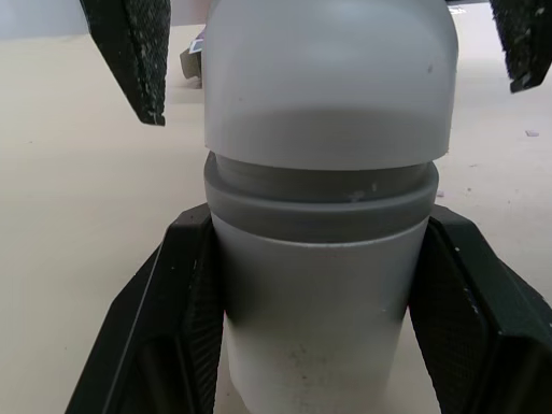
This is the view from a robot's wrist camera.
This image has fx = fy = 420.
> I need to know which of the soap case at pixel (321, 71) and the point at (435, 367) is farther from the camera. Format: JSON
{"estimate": "point at (435, 367)"}
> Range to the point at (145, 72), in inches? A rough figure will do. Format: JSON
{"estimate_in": 3}
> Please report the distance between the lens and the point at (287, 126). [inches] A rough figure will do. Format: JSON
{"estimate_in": 2}
